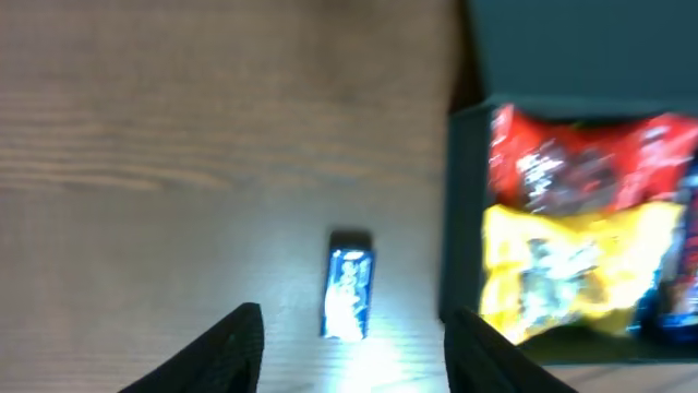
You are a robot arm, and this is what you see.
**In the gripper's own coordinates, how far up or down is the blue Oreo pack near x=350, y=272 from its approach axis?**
4.3 in down

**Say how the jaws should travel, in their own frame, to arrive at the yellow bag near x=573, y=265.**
6.1 in to the right, 3.1 in down, 5.1 in forward

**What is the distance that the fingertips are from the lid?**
9.6 in

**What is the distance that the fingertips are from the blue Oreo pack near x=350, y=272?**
7.6 in

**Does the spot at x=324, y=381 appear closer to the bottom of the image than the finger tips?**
yes

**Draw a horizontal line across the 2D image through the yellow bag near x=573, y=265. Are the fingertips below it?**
yes

